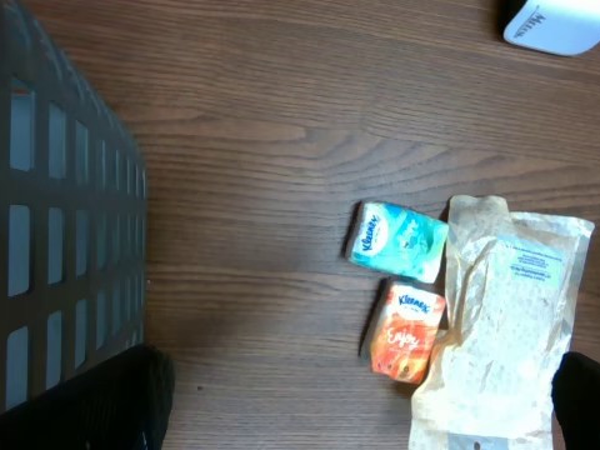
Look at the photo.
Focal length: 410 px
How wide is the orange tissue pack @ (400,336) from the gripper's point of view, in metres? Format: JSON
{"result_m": 0.054}

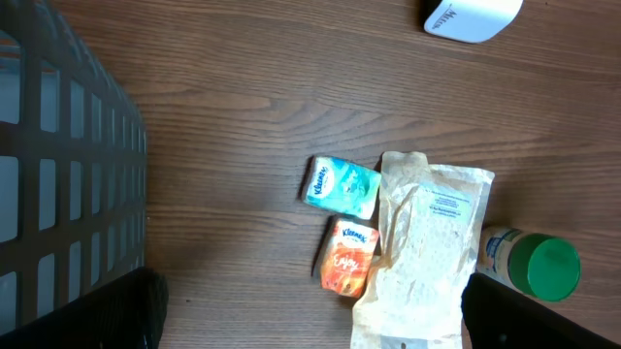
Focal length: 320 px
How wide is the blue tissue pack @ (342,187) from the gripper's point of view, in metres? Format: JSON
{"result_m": 0.053}

